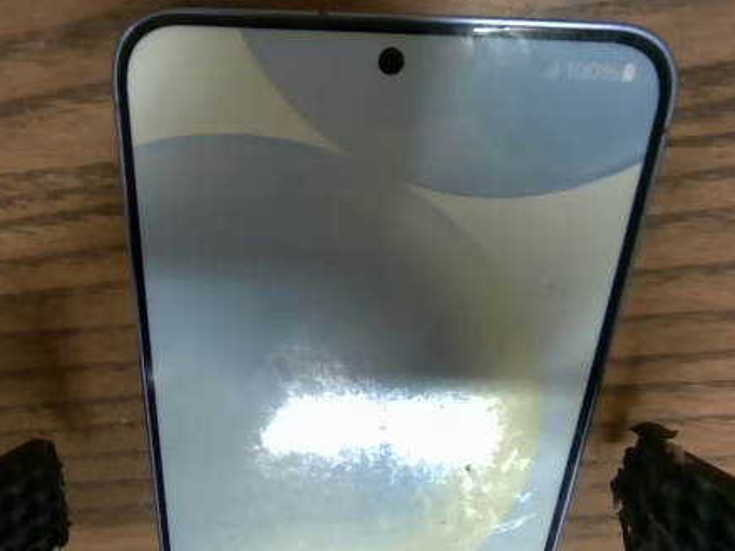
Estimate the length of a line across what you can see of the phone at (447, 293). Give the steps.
Real size ≈ 7.4 cm
Endpoints: (136, 293), (620, 293)
Apparent size = 620 - 136 = 484 px
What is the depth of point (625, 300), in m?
0.09
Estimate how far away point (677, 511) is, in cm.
8.3
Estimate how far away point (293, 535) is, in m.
0.10
